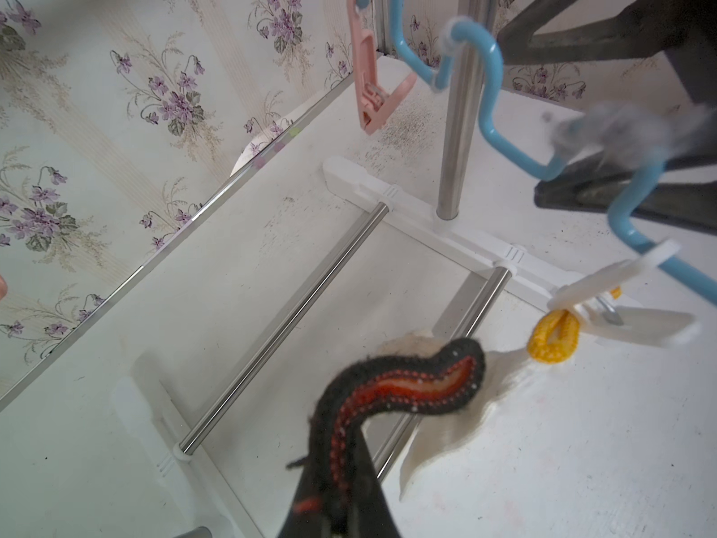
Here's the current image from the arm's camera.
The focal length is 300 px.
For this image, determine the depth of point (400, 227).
Somewhere near 0.40 m.
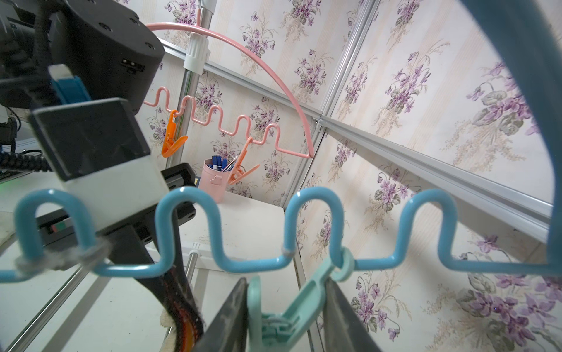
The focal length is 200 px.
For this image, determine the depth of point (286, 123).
Somewhere near 0.79 m.
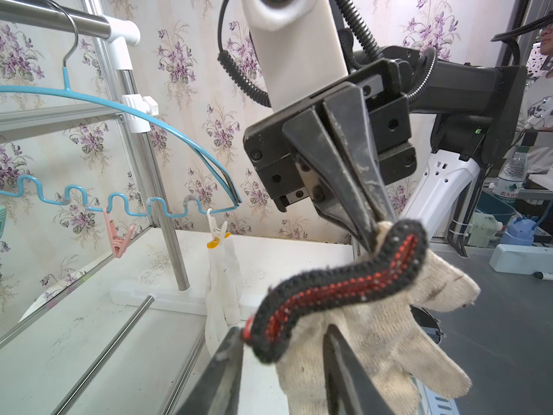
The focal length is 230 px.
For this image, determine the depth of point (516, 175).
Somewhere near 0.72 m.
